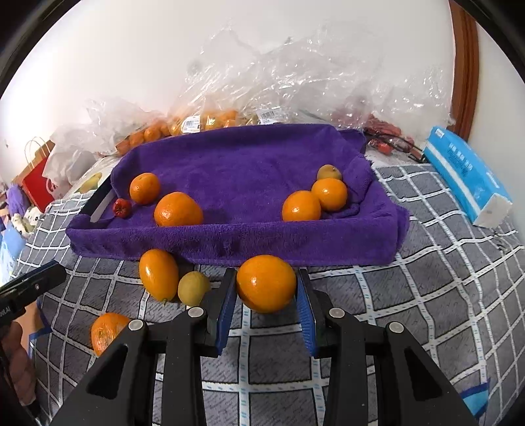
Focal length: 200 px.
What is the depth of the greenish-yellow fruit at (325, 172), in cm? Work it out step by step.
Actual size ≈ 2.3 cm
Endpoints: (317, 172), (340, 172)
Apparent size = 340 - 317 = 23 px
Depth = focal length * actual size / apparent size = 200 * 2.3 / 23 = 20.0 cm
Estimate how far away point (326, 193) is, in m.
0.167
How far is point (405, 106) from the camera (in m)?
0.278
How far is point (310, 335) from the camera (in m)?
0.070
